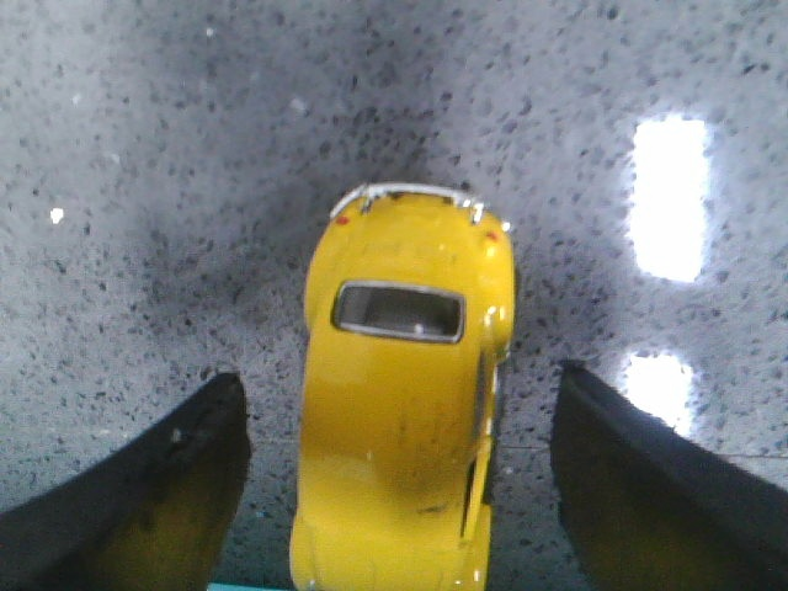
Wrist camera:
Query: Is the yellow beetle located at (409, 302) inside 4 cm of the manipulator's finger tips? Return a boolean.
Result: True
